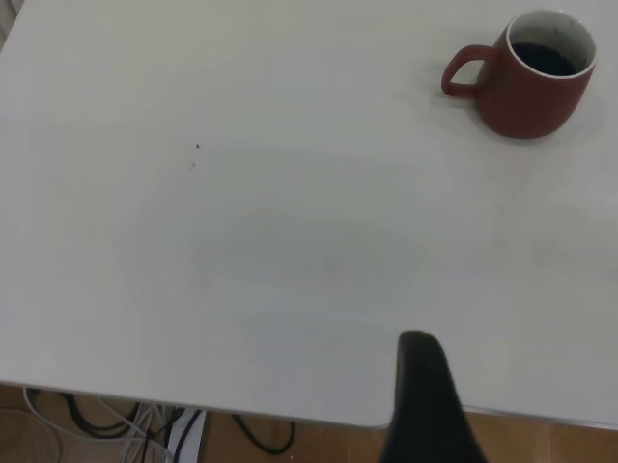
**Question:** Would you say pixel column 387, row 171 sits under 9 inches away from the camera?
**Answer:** no

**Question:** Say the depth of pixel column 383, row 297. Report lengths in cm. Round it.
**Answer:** 49 centimetres

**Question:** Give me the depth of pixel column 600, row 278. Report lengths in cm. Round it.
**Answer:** 50 centimetres

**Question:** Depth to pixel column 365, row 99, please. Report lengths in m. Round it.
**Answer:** 0.58 metres

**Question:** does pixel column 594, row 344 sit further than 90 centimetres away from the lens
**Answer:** no

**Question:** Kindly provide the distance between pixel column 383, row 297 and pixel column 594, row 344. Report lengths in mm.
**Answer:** 171 millimetres

